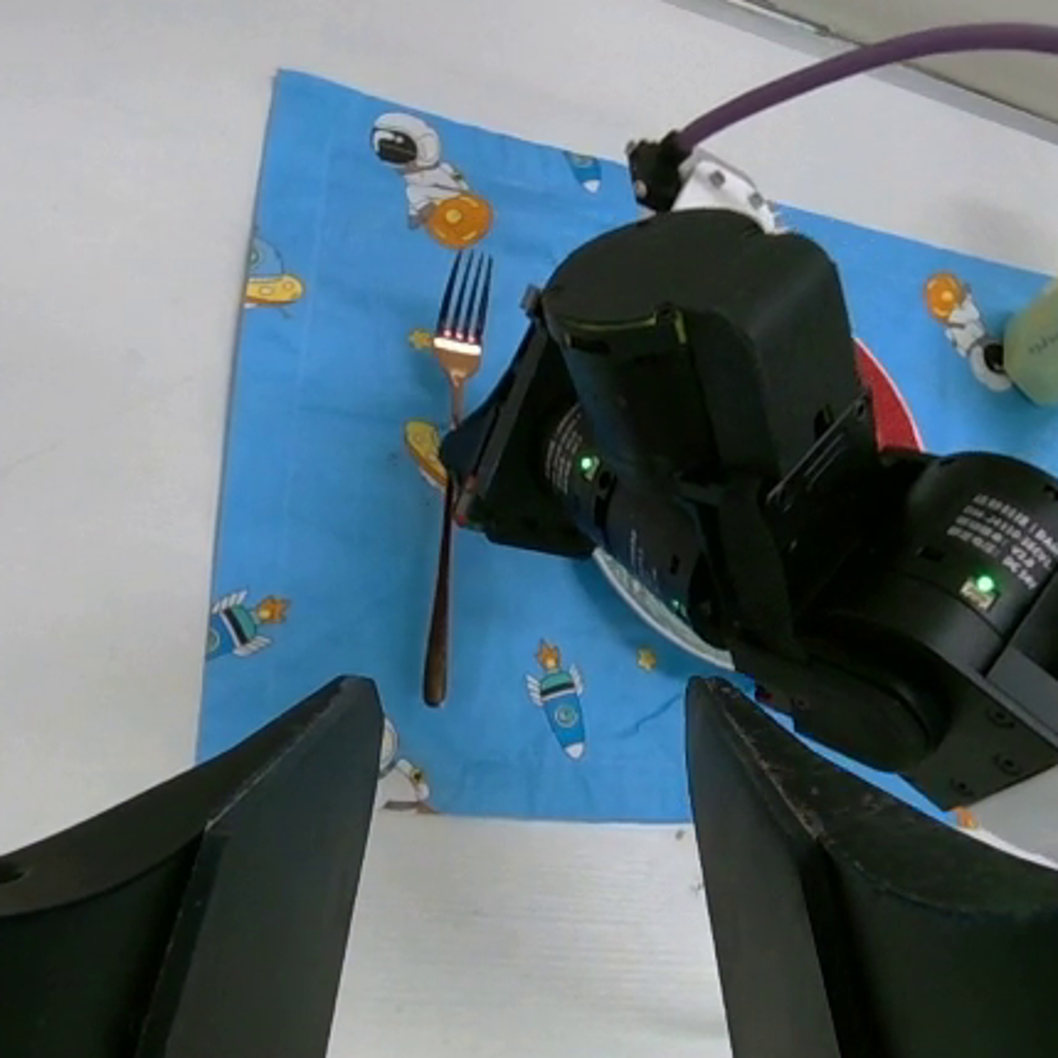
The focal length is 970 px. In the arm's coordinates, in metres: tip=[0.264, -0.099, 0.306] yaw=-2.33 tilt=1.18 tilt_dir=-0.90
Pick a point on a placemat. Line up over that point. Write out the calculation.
Placemat: at (326, 430)
Going straight down, the gripper lands at: (327, 796)
Error right in the image ≈ -0.010 m
Error up in the image ≈ 0.168 m
Image right, in the arm's axes = (cos(yaw), sin(yaw)) = (cos(-2.33), sin(-2.33)) = (-0.688, -0.725)
Image up, in the arm's axes = (-sin(yaw), cos(yaw)) = (0.725, -0.688)
Move = error right × image right + error up × image up = -0.010 × (-0.688, -0.725) + 0.168 × (0.725, -0.688) = (0.129, -0.108) m
Goal = tip + move = (0.264, -0.099) + (0.129, -0.108) = (0.393, -0.207) m
Distance to move = √(0.129² + (-0.108)²) = 0.168 m
Lined up already (within 0.02 m)? 0.168 ≥ 0.02, so no
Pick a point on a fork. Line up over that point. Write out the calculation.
Fork: at (440, 605)
Going straight down, the gripper lands at: (327, 796)
Error right in the image ≈ 0.045 m
Error up in the image ≈ 0.087 m
Image right, in the arm's axes = (cos(yaw), sin(yaw)) = (cos(-2.33), sin(-2.33)) = (-0.688, -0.725)
Image up, in the arm's axes = (-sin(yaw), cos(yaw)) = (0.725, -0.688)
Move = error right × image right + error up × image up = 0.045 × (-0.688, -0.725) + 0.087 × (0.725, -0.688) = (0.032, -0.092) m
Goal = tip + move = (0.264, -0.099) + (0.032, -0.092) = (0.296, -0.191) m
Distance to move = √(0.032² + (-0.092)²) = 0.097 m
Lined up already (within 0.02 m)? 0.097 ≥ 0.02, so no
